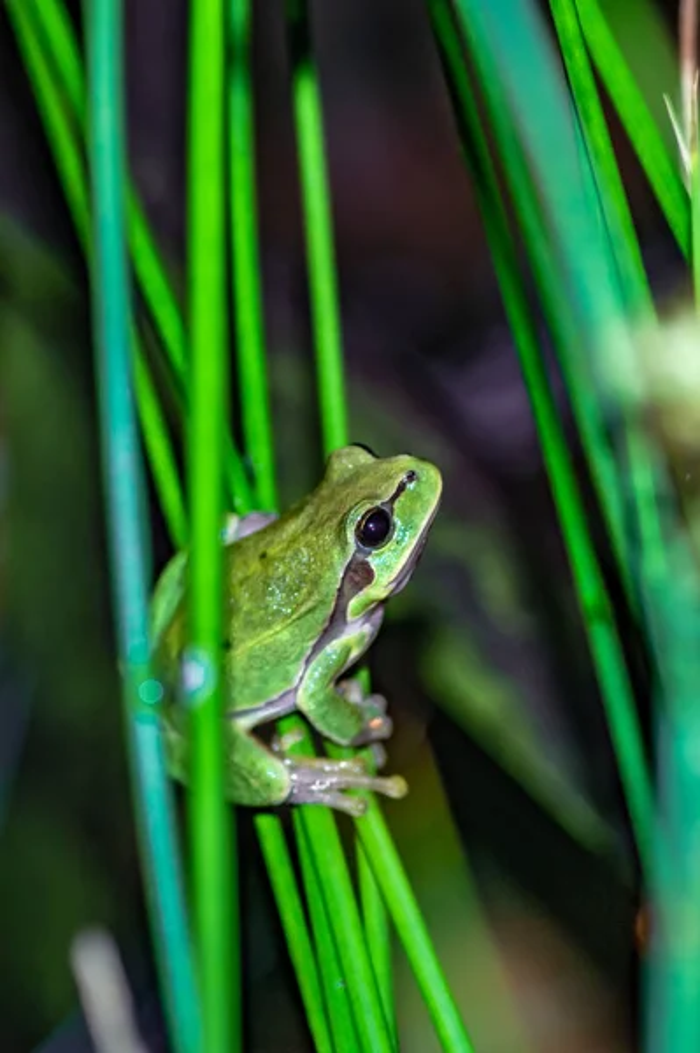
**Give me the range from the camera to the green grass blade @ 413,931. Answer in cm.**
18.3 cm

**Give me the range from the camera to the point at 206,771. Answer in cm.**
13.7 cm

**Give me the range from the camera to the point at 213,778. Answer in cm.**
13.7 cm

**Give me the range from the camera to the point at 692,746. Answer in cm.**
13.3 cm

